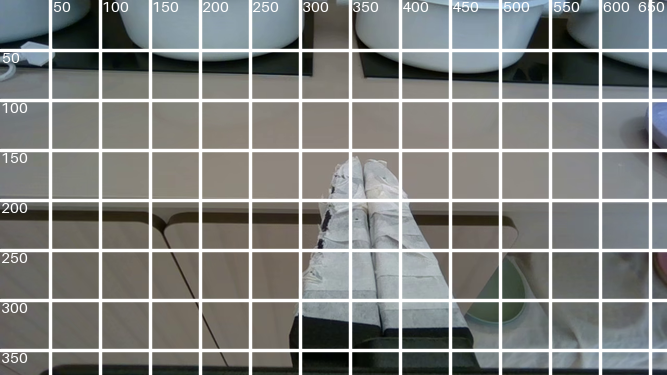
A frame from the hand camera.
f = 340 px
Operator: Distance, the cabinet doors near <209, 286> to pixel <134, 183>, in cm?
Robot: 16.9 cm
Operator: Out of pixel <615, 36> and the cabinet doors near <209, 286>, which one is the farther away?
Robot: pixel <615, 36>
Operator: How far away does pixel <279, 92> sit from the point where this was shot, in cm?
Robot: 50.4 cm
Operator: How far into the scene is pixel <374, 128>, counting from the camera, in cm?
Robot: 45.2 cm
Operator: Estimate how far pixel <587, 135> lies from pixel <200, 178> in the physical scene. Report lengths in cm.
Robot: 51.0 cm
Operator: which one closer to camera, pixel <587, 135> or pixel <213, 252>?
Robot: pixel <213, 252>
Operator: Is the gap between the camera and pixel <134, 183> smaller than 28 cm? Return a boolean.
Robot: false
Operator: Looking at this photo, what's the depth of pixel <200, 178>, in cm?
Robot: 36.7 cm
